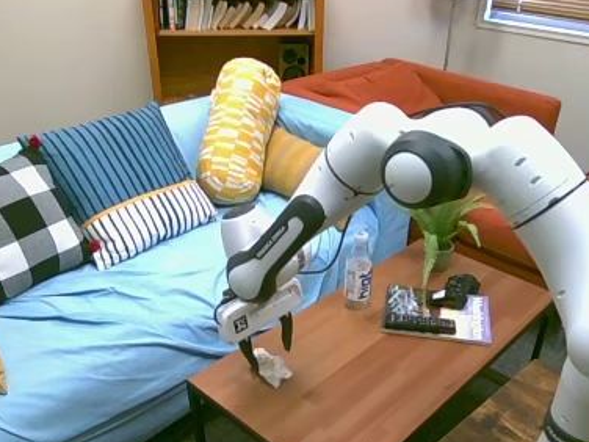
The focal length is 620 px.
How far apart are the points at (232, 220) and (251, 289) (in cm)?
15.3
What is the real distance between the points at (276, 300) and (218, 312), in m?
0.133
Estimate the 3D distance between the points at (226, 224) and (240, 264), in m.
0.126
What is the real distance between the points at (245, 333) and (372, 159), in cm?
49.3
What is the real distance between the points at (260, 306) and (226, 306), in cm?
7.7
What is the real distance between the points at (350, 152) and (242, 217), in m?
0.299
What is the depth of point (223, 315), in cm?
121.3
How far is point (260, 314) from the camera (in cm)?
126.5
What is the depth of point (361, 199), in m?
0.964
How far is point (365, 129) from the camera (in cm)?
88.7
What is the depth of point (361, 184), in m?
0.934
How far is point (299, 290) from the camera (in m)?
1.310
